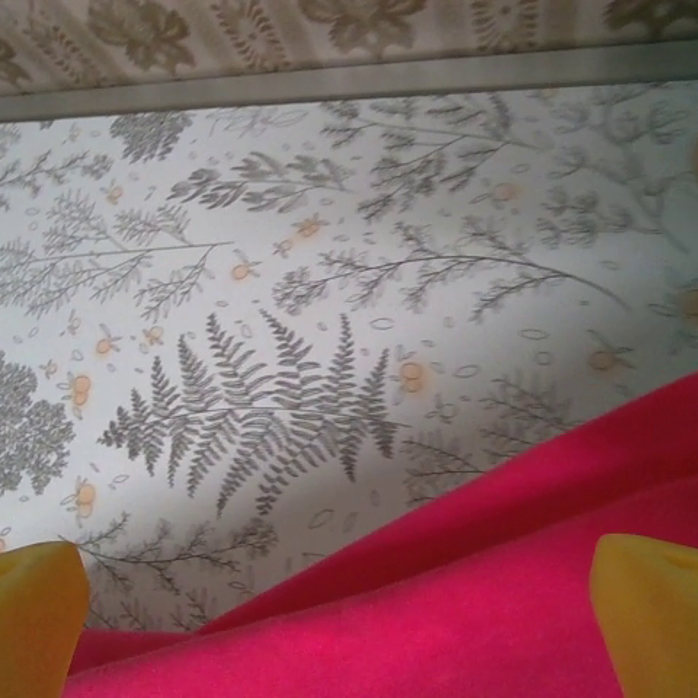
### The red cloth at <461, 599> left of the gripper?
No

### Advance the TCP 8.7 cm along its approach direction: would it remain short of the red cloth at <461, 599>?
No

